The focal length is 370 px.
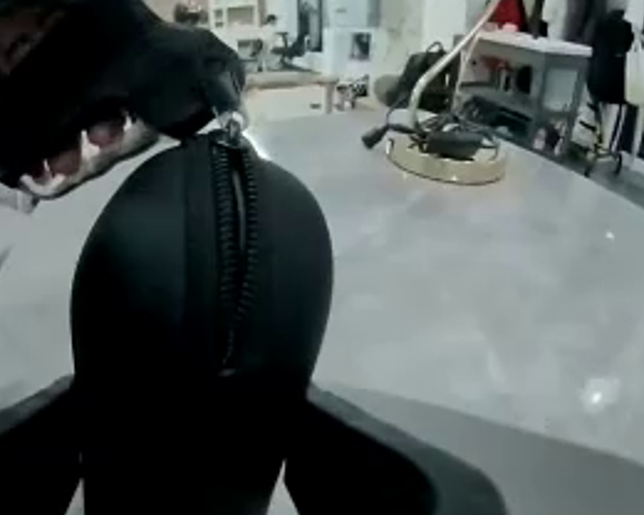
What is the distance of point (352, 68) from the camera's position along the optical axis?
4.47m

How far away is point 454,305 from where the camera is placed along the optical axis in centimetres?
27.2

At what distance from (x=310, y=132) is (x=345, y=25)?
473.9cm

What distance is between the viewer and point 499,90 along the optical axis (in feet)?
7.16

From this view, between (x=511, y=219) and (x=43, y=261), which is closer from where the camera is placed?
(x=43, y=261)

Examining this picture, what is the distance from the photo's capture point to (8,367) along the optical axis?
0.585 feet

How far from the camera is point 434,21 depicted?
2.75 m

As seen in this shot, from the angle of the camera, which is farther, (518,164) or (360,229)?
(518,164)

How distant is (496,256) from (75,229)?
37.8 centimetres

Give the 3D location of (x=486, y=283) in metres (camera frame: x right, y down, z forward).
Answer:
(0.124, 0.021, 0.294)

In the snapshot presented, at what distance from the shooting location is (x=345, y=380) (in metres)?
0.22

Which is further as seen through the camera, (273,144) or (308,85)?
(308,85)

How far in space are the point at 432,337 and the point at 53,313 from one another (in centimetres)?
25.7

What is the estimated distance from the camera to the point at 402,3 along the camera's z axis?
2.98m

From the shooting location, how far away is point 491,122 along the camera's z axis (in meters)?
2.58

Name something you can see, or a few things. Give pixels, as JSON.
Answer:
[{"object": "black glasses case", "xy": [182, 352]}]

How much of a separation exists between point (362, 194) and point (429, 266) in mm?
120

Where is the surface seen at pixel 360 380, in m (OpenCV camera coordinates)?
(0.023, 0.068, 0.218)
